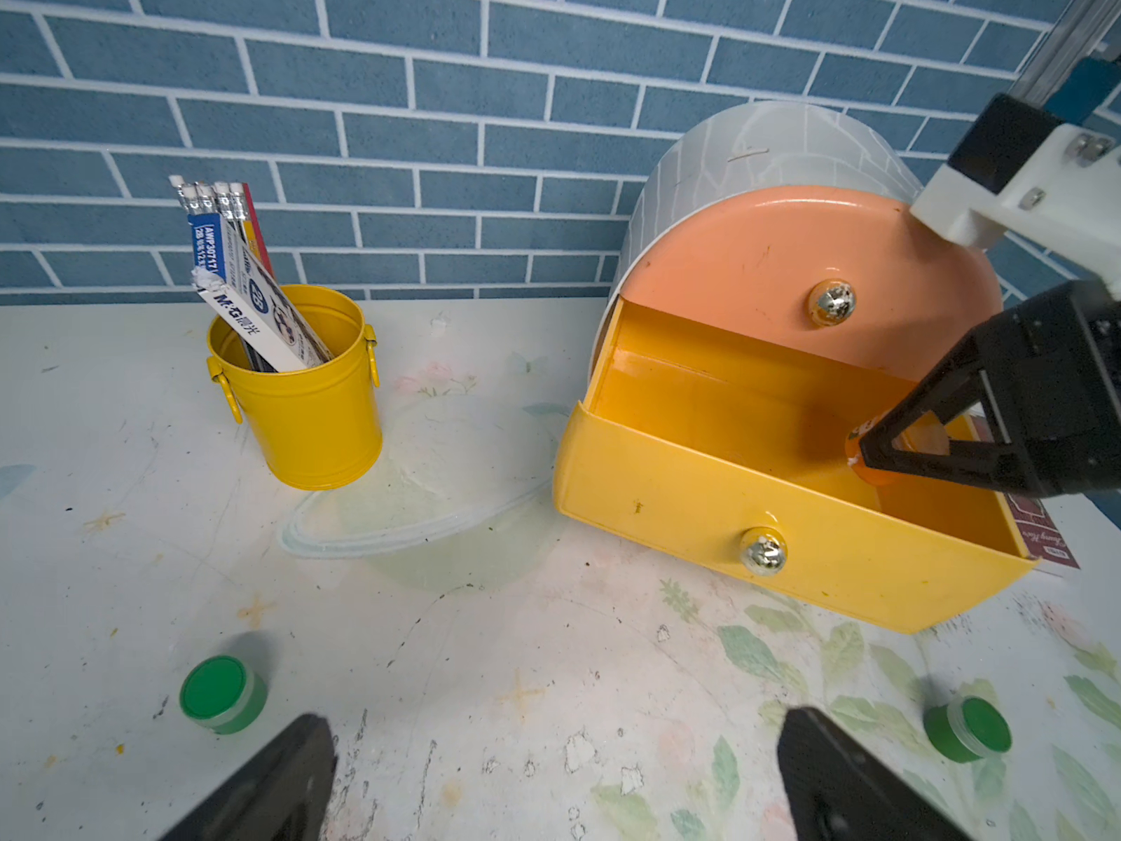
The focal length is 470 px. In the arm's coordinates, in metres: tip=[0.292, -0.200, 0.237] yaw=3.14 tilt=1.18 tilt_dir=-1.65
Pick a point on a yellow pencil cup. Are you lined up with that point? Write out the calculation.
Yellow pencil cup: at (308, 410)
Going straight down, the gripper lands at: (483, 821)
Error right in the image: about -0.143 m
Error up in the image: about 0.206 m
Image right, in the arm's axes = (cos(yaw), sin(yaw)) = (cos(3.14), sin(3.14)) = (-1.000, 0.002)
Image up, in the arm's axes = (-sin(yaw), cos(yaw)) = (-0.002, -1.000)
Move = error right * image right + error up * image up = -0.143 * (-1.000, 0.002) + 0.206 * (-0.002, -1.000) = (0.143, -0.206) m
Goal = tip + move = (0.292, -0.200) + (0.143, -0.206) = (0.435, -0.406) m
Length of the move = sqrt(0.143^2 + (-0.206)^2) = 0.251 m
Lined up (within 0.02 m)? 0.251 >= 0.02, so no
